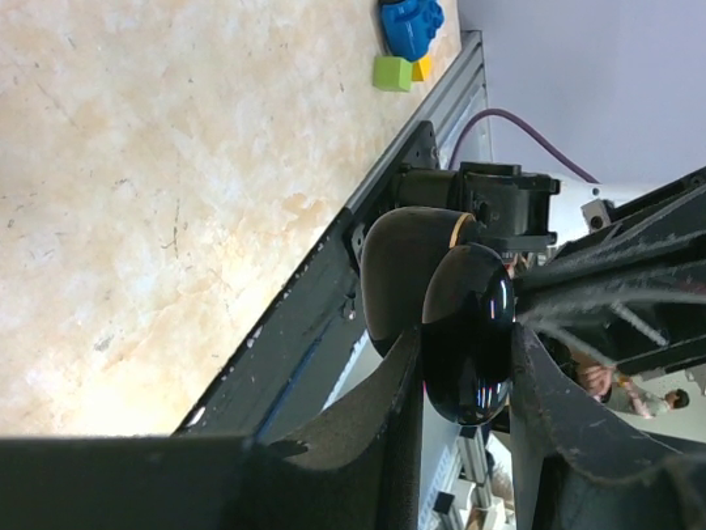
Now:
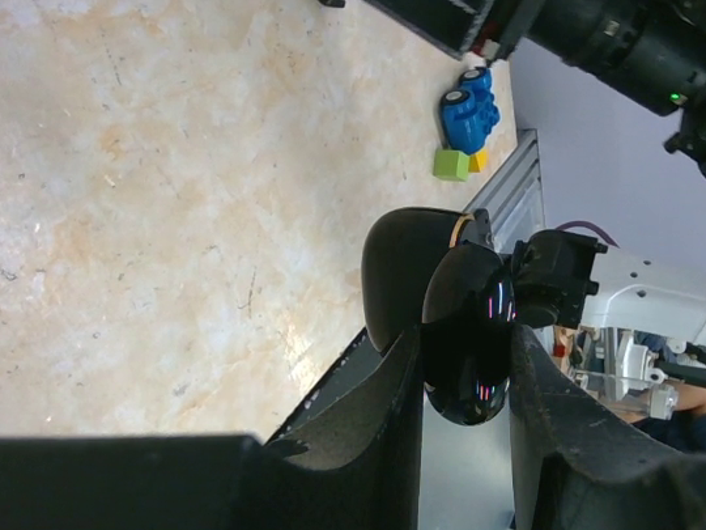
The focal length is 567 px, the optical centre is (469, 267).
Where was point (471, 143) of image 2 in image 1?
[413, 49]
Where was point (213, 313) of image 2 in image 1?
[133, 256]
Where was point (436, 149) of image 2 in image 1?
[375, 56]
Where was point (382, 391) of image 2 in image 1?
on the gripper
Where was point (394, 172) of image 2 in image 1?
[329, 83]
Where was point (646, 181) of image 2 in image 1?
[595, 88]
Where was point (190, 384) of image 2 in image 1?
[114, 336]
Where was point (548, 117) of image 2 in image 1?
[494, 17]
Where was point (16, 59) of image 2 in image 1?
out of view
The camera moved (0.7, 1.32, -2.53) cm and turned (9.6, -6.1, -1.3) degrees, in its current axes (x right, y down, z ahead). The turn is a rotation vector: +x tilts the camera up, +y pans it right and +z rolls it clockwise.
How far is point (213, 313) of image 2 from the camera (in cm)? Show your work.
Same point in image 1: (133, 256)
Lens distortion: small
Corrected for the turn = (133, 256) rotated by (-9.6, 6.1, 1.3) degrees = (207, 343)
Disparity in y = 343 − 313 = 30 px
Pixels from centre = 343 − 267 = 76 px
Depth = (focal length × move down − pixels from centre × move ahead) ÷ disparity = (567 × 1.32 − 76 × (-2.53)) ÷ 30 = (748.44 − (-192.28)) ÷ 30 = 940.72 ÷ 30 = 31.4 cm
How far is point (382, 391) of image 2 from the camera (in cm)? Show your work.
Same point in image 1: it moves with the camera, so can't triangulate
Estimated depth ≈ 9.8 cm
